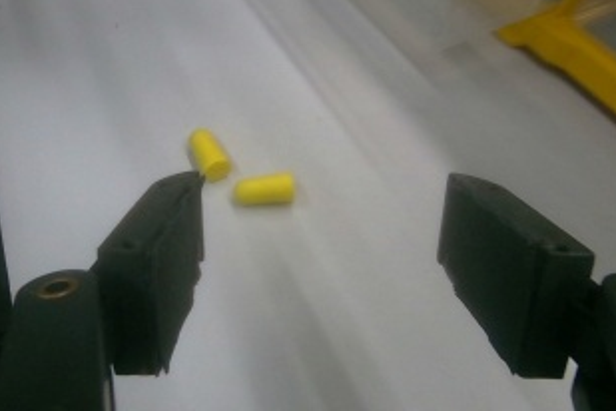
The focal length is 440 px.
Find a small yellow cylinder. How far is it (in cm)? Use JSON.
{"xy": [208, 150], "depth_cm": 18.2}
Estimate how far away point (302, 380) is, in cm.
14.6
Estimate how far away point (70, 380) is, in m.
0.05
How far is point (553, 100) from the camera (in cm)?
22.9
